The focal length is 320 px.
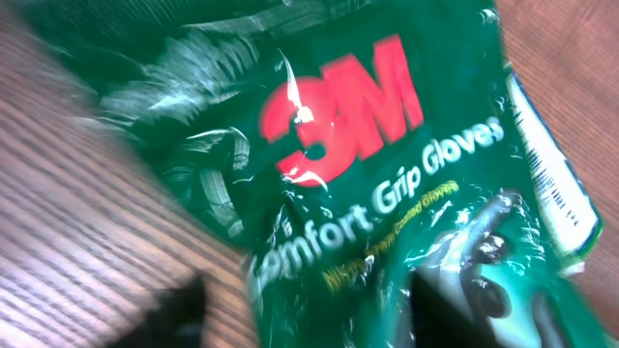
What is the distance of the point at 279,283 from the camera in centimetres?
13.6

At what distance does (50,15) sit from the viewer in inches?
5.49

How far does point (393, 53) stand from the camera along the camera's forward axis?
13.9cm

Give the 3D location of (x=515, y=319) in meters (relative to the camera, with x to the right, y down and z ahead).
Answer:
(0.098, 0.069, 0.148)

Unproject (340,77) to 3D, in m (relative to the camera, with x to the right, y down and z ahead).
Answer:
(0.013, -0.042, 0.137)

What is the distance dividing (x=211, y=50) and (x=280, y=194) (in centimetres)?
6.9

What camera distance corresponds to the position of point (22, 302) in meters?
0.143

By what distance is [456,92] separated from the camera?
131 mm

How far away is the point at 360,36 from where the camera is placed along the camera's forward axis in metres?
0.138

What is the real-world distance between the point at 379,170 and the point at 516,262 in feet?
0.268

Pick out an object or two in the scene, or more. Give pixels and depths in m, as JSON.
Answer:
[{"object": "bag", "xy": [368, 145], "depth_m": 0.137}]

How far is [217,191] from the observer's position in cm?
13.6

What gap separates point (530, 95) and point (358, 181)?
120 mm

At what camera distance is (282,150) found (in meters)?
0.136

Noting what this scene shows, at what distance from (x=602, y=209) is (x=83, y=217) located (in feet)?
0.914
